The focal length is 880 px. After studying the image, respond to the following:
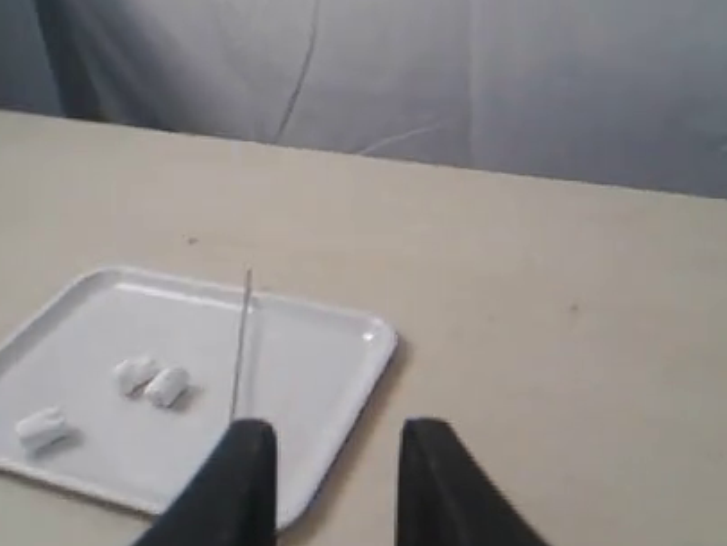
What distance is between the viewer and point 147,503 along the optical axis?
0.485m

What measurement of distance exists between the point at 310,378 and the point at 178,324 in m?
0.116

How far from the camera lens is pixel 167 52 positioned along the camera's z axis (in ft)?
3.418

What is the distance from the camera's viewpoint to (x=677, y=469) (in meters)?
0.494

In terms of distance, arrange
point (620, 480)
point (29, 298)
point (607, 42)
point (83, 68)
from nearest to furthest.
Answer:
point (620, 480) < point (29, 298) < point (607, 42) < point (83, 68)

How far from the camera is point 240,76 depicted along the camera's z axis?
1009 millimetres

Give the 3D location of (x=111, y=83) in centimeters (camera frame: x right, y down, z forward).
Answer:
(-32.9, -24.8, 114.3)

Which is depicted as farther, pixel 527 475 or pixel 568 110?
pixel 568 110

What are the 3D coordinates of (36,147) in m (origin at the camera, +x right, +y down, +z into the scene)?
(-0.333, -0.128, 0.891)

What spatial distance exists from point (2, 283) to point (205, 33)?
433 millimetres

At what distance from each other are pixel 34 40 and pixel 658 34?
797 millimetres

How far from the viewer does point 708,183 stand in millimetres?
833

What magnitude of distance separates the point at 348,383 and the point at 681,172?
446mm

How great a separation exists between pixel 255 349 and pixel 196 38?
54.0cm

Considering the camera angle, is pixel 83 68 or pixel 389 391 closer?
pixel 389 391

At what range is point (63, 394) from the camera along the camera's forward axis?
570 millimetres

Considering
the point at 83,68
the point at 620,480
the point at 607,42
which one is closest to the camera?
the point at 620,480

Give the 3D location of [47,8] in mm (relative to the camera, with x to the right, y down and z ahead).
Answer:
(-407, -341, 1124)

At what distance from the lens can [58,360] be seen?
60.0 cm

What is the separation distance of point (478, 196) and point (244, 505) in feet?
2.237

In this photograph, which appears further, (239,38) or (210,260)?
(239,38)

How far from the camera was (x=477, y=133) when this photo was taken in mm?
910

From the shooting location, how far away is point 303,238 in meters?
0.718
